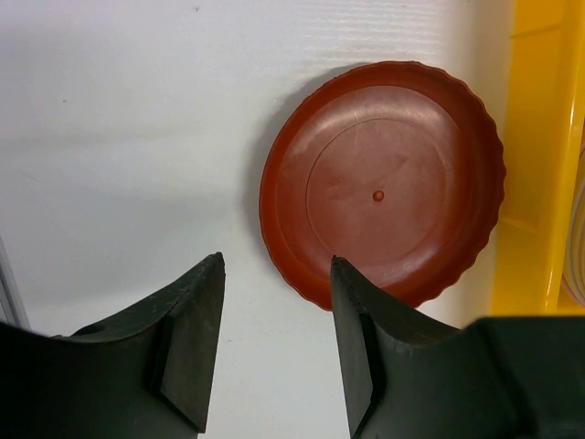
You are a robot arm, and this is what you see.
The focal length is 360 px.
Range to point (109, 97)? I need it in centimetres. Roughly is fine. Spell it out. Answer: Twenty centimetres.
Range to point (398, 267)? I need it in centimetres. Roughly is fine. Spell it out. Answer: Twenty-seven centimetres.
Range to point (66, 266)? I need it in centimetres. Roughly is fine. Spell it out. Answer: Twenty-three centimetres.
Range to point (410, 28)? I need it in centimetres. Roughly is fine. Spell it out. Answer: Twenty-two centimetres.
